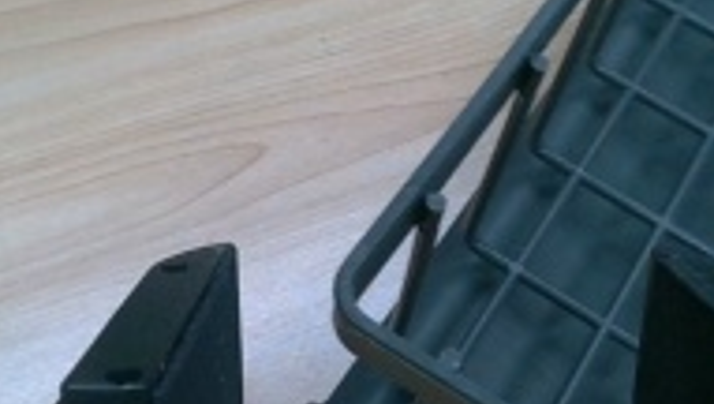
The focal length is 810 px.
Straight-line distance, the surface at [566, 368] to the surface at [465, 166]: 6.2 centimetres.
In the real scene, the surface at [121, 95] and the surface at [469, 274] are separated by 10.5 centimetres, point to point.
Of the surface at [671, 1] and the surface at [588, 297], the one sitting further away is the surface at [671, 1].
The camera depth at the surface at [566, 368] is 19.1 centimetres.
The direct distance between the surface at [671, 1] and the surface at [9, 218] works out to 19.6 centimetres.
The camera is separated from the surface at [469, 274] by 20.2 centimetres.
